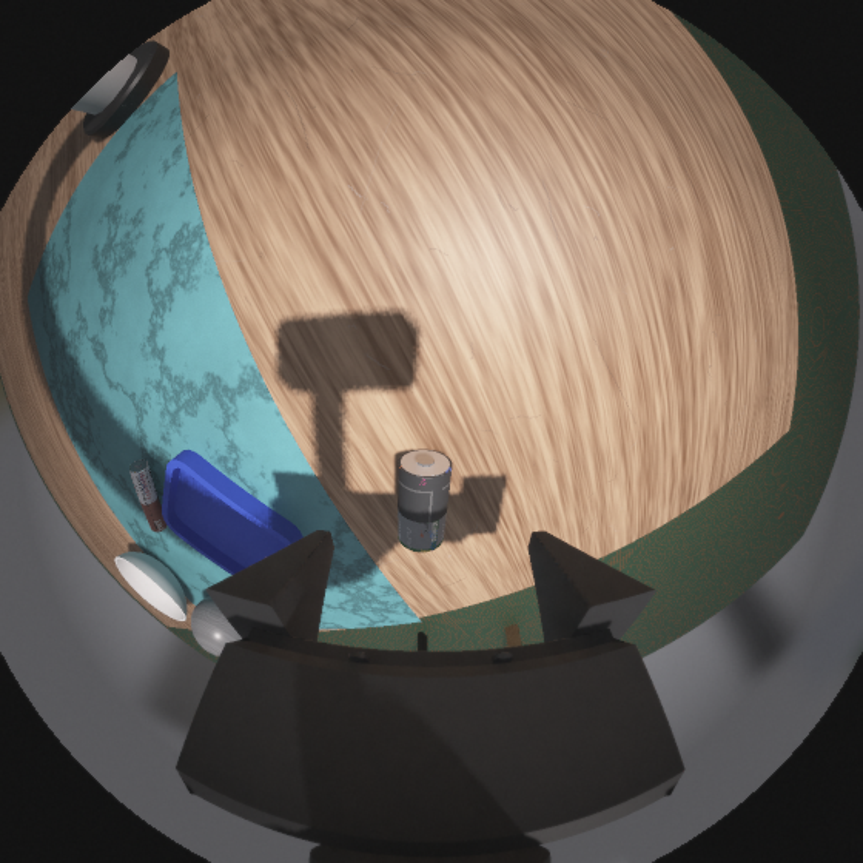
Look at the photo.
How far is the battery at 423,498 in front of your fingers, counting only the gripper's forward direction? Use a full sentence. The forward offset of the battery at 423,498 from the gripper's fingertips along the tool axis is 3.1cm.
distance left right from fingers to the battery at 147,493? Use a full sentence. Measured sideways from the fingers, the position of the battery at 147,493 is 22.3cm to the left.
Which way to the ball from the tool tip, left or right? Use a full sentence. In this image, the ball sits on the gripper's left.
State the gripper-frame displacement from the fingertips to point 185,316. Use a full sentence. The TCP reaches point 185,316 after a tool-frame translation of 13.6cm to the left, 9.3cm up and 5.1cm forward.
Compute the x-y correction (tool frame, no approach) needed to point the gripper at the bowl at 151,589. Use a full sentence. Depth aside, aligning with the bowl needs a move of 35.8cm to the left and 19.4cm down.
